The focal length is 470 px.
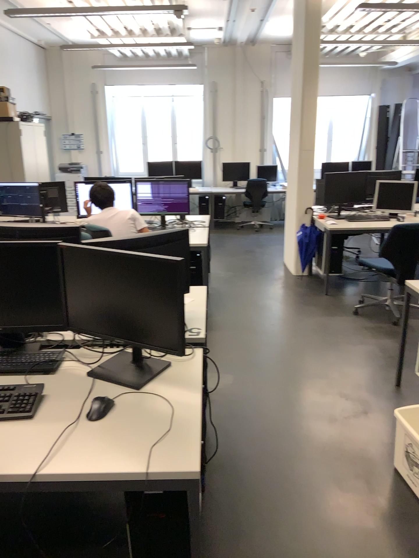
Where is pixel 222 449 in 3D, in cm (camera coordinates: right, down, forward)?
(7, 94, 248)

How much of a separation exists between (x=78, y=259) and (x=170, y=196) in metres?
3.04

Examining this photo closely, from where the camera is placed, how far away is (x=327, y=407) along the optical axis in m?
2.86

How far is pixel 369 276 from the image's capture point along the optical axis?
4.80 m

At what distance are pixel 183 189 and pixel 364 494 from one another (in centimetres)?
338

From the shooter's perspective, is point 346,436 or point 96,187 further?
point 96,187

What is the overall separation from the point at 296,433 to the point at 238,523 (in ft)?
2.37

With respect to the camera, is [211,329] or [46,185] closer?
[211,329]

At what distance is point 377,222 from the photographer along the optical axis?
15.9ft

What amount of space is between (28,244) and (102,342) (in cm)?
51

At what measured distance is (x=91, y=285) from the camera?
70.7 inches

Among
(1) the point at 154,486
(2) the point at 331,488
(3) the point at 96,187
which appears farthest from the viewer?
(3) the point at 96,187

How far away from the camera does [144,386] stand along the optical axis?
5.62 feet

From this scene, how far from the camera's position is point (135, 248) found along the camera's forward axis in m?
1.84

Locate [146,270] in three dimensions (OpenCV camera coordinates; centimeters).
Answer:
(-22, -1, 165)

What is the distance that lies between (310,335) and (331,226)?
1.46m

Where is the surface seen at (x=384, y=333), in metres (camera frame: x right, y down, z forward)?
(1.50, 0.52, 3.97)

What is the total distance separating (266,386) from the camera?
3.13 meters

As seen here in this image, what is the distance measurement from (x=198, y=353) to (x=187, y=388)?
0.35 metres

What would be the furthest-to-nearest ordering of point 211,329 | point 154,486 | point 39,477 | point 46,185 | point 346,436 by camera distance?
point 46,185
point 211,329
point 346,436
point 154,486
point 39,477

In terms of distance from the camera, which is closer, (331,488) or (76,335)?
(76,335)

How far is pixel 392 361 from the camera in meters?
3.45

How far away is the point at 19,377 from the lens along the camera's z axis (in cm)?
177
